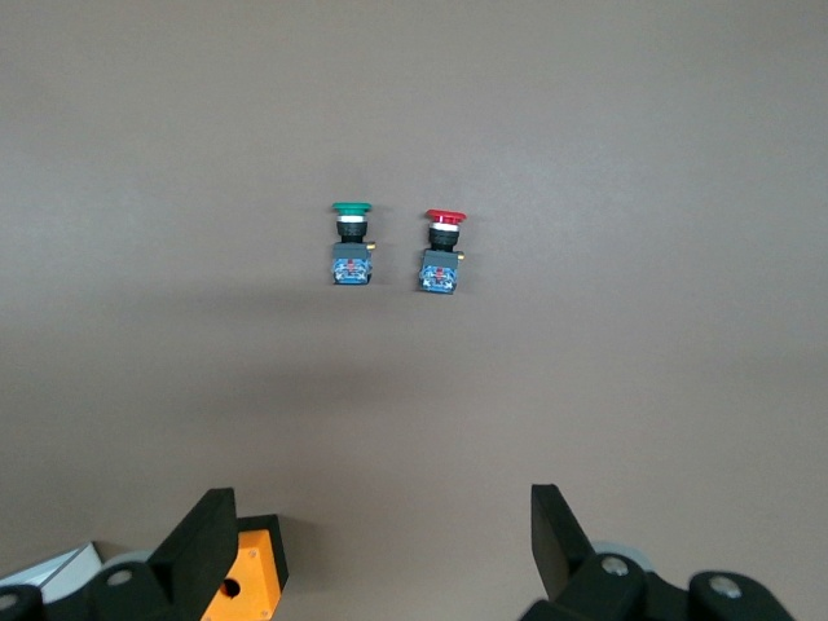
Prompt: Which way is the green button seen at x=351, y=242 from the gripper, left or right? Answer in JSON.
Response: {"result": "left"}

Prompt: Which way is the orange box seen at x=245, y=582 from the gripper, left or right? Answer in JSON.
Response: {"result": "left"}

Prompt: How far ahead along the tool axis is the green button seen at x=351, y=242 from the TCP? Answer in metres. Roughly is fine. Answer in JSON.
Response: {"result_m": 0.33}

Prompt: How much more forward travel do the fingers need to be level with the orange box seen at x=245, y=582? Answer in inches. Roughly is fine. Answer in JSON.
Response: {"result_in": 12}

